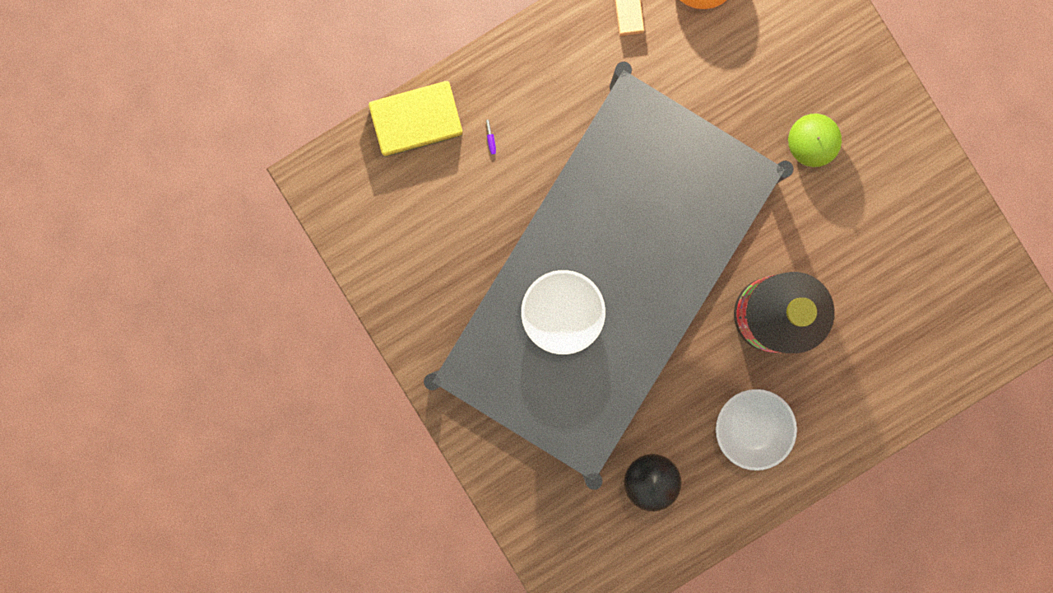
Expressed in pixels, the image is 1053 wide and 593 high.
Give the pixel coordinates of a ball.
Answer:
(652, 483)

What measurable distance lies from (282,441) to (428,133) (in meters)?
0.935

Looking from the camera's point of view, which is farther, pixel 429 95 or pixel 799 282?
pixel 429 95

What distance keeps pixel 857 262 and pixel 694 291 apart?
273 millimetres

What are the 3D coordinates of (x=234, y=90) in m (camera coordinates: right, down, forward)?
(-0.440, -0.311, 3.519)

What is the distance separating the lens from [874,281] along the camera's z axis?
2739mm

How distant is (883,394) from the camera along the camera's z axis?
8.978 feet

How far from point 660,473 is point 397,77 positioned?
3.478 feet

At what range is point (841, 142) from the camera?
8.871 ft

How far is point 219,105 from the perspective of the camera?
351.9cm

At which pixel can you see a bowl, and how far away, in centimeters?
(756, 429), 273.2 centimeters

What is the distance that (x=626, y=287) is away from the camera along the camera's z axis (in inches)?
100.82

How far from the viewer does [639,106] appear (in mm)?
2564

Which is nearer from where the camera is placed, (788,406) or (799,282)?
(799,282)

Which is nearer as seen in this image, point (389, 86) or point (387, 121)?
point (387, 121)

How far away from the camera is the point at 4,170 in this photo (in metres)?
3.517

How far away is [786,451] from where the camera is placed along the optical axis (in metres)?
2.708

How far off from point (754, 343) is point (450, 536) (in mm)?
994

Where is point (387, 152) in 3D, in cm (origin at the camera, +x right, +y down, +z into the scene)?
(-16.2, -16.7, 270.9)
